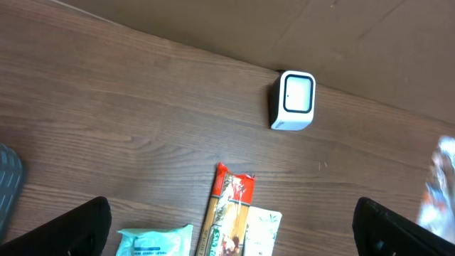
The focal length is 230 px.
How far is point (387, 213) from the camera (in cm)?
7.3
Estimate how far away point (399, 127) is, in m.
0.676
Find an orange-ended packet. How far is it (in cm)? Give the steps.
Position in the image: (225, 223)
Edge pixels: (208, 209), (246, 218)
Span in the image = √((246 − 208)² + (218 − 209)²) = 39 px
Physical span ≈ 7.7 cm
Distance = focal length × physical span / span in the image = 230 × 7.7 / 39 = 45.4 cm
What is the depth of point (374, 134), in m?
0.643
